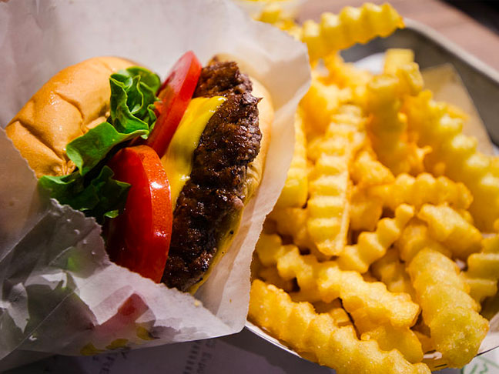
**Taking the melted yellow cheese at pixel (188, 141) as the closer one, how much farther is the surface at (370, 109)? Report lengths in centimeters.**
5.7 centimeters

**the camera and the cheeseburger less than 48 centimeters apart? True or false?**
true

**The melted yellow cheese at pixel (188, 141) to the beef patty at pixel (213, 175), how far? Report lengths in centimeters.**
1.9 centimeters

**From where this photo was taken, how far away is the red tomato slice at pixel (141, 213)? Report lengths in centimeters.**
25.2 centimeters

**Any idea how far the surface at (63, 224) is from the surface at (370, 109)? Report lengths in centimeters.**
16.0 centimeters

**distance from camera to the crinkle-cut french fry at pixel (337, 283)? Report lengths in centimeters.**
27.7 centimeters

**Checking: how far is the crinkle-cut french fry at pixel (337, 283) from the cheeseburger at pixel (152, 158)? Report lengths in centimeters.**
9.2 centimeters

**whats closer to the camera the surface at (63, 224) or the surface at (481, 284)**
the surface at (63, 224)

